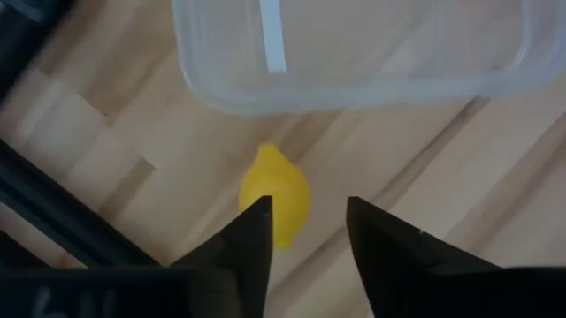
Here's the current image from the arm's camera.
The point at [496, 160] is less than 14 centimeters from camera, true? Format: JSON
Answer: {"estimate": false}
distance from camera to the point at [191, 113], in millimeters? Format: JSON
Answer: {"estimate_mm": 195}
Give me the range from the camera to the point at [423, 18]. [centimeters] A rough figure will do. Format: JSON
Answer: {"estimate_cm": 19}
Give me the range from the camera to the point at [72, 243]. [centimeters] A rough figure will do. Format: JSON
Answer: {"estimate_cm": 19}
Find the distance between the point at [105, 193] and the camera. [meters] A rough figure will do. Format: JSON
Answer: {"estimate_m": 0.20}
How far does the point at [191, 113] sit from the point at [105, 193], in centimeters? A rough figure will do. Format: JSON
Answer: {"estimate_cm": 9}
